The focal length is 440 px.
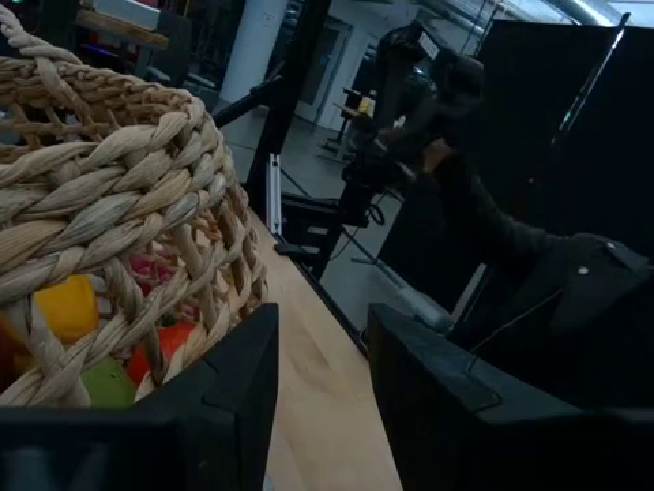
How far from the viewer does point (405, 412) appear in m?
0.083

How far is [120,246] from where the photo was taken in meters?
0.098

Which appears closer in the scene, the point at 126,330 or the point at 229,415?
the point at 229,415

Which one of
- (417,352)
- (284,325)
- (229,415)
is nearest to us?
(229,415)

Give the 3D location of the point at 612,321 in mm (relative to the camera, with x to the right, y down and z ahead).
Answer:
(323, 86, 527)

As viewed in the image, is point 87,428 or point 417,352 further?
point 417,352

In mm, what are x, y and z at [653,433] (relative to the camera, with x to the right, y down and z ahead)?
(26, 15, 37)

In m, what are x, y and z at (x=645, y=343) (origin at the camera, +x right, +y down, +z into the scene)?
(0.344, 0.106, 0.507)

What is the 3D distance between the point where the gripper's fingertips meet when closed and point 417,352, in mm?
34

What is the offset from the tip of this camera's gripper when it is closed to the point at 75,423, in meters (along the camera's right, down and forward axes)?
(-0.020, -0.007, -0.078)

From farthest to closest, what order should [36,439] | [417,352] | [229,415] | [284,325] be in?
[284,325] > [417,352] > [229,415] > [36,439]

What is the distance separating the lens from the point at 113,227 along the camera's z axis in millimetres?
98

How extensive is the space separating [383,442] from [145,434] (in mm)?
408

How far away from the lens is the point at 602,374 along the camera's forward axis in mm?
520

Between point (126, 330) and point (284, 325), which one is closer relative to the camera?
point (126, 330)

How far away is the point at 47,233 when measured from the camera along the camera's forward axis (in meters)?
0.085

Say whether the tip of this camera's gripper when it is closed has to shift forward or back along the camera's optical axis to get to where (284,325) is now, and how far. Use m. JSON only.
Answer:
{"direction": "forward", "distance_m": 0.400}

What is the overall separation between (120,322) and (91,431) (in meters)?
0.073

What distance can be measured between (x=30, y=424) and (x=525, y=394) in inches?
2.43

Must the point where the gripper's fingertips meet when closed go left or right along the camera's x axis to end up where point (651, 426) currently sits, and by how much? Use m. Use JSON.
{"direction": "right", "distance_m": 0.026}

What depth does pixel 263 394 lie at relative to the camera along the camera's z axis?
3.02 inches

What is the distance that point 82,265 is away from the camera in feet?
0.300

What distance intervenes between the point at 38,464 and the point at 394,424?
69mm

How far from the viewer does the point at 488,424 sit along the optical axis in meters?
0.058

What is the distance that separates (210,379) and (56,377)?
43 millimetres

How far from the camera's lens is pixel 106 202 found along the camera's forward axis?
9.4 cm
